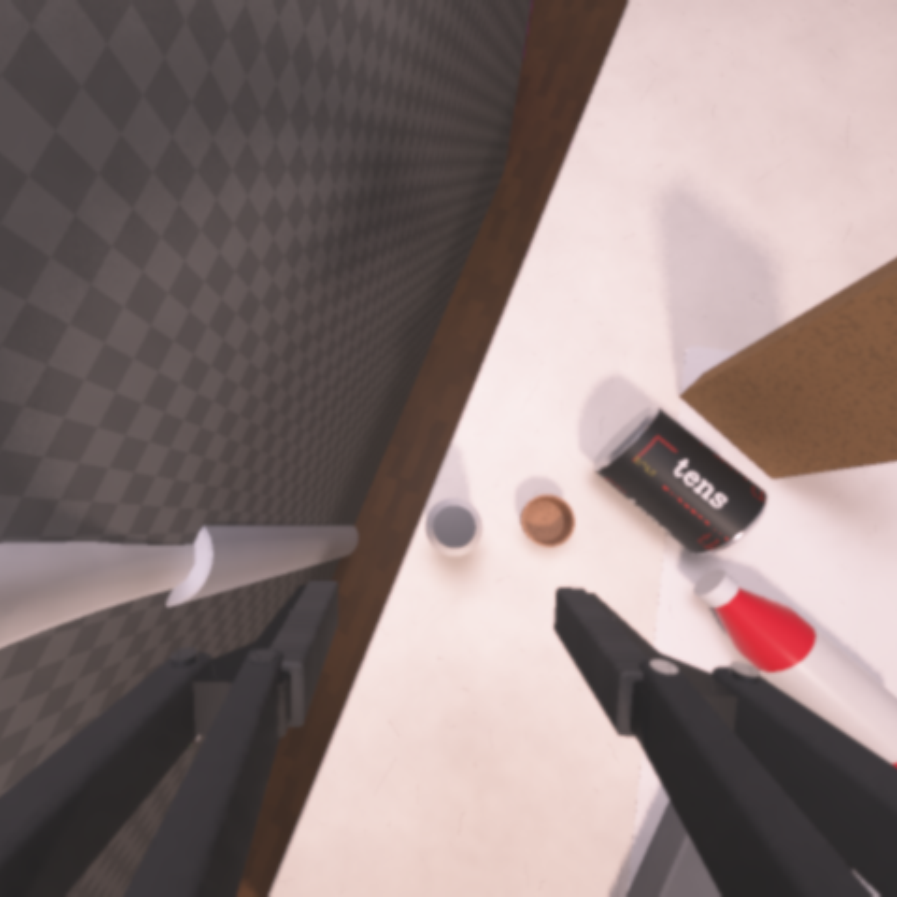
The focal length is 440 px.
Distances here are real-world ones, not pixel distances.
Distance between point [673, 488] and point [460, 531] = 17.4 cm
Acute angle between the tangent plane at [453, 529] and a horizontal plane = 0°
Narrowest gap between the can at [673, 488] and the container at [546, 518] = 3.6 cm
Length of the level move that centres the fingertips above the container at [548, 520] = 9.4 cm
